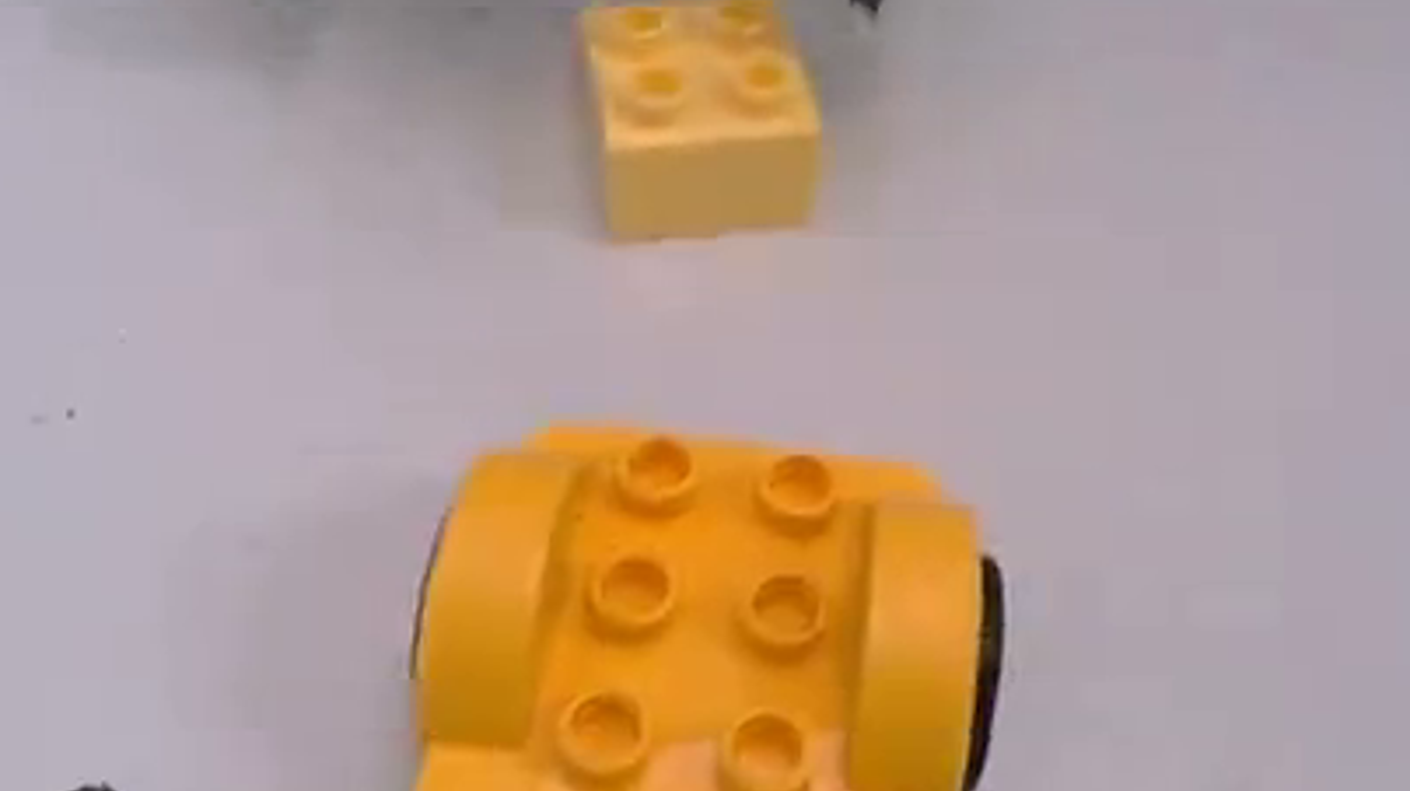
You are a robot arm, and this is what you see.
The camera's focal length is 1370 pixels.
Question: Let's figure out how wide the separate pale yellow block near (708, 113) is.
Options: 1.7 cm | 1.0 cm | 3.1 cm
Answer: 3.1 cm

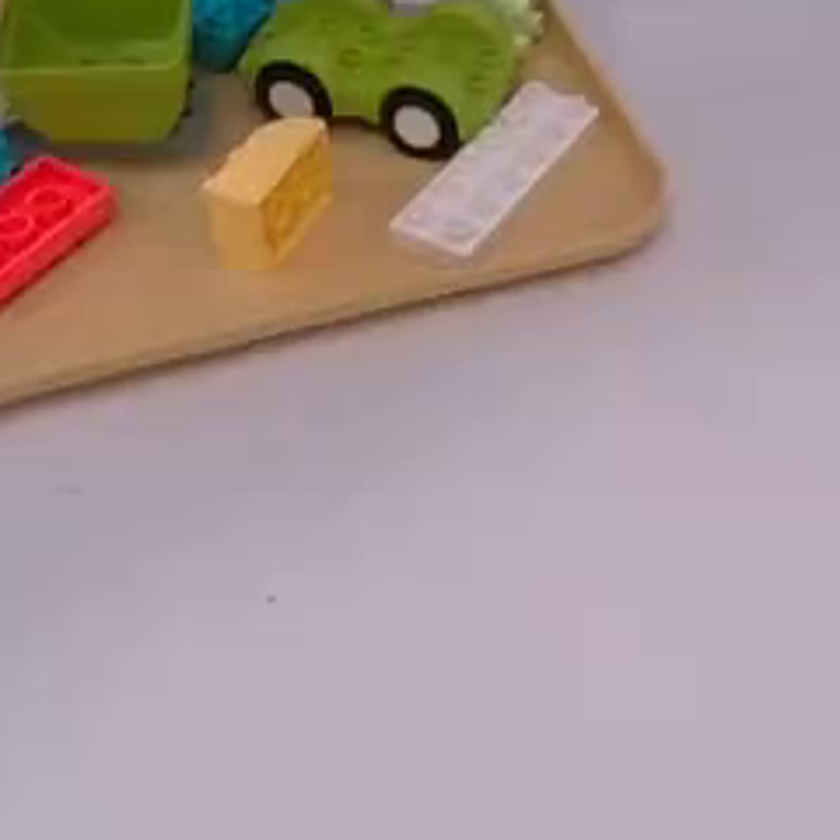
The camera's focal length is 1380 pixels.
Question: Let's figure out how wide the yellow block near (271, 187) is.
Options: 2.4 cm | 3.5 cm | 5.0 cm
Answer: 3.5 cm

